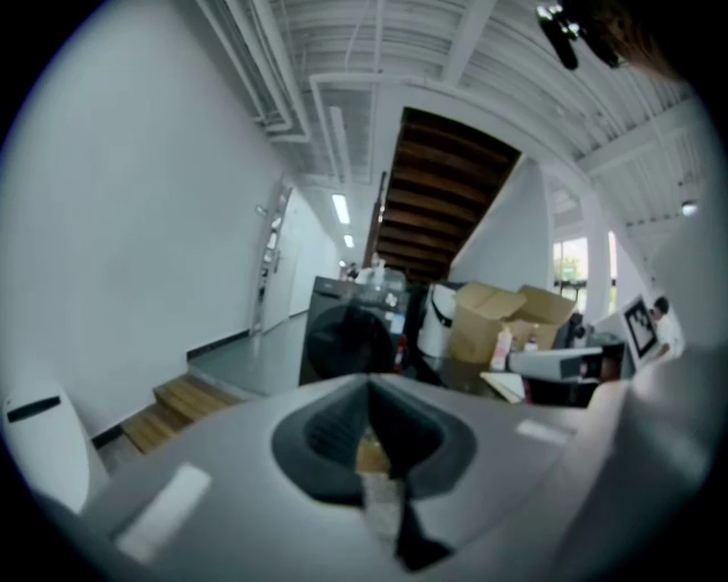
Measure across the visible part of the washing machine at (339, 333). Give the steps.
True span ≈ 57.1 cm
Opposite edges: (306, 330), (400, 340)
Span in pixels = sqrt((400 - 306)^2 + (340 - 330)^2) = 95 px
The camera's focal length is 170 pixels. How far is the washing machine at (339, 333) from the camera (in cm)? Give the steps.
Depth = focal length * true span / span in pixels = 170 * 57.1 / 95 = 102.2 cm
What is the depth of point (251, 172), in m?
1.313
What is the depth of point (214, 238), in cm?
113.1
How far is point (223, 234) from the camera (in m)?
1.223
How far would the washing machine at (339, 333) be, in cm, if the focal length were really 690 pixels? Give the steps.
Depth = focal length * true span / span in pixels = 690 * 57.1 / 95 = 414.7 cm
